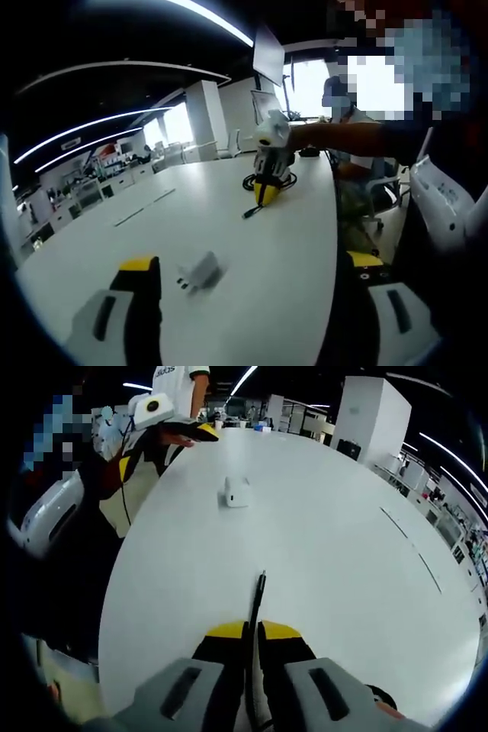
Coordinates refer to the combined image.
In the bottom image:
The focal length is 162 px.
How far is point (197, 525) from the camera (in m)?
0.201
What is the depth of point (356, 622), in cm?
12.9
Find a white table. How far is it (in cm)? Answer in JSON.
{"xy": [320, 518], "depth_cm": 24.5}
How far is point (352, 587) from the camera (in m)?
0.158
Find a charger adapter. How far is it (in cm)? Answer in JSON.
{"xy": [236, 492], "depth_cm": 21.8}
